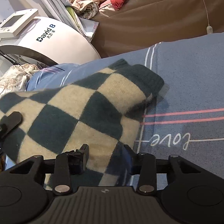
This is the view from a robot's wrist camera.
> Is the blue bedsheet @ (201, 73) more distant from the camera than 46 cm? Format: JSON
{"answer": false}
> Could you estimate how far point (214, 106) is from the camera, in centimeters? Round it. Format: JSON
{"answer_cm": 17}
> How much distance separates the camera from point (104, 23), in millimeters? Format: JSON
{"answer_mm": 885}
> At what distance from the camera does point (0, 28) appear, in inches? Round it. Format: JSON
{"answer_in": 23}
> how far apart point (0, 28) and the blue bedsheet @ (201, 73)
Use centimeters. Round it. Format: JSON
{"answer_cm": 105}
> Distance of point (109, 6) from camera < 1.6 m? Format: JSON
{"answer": true}
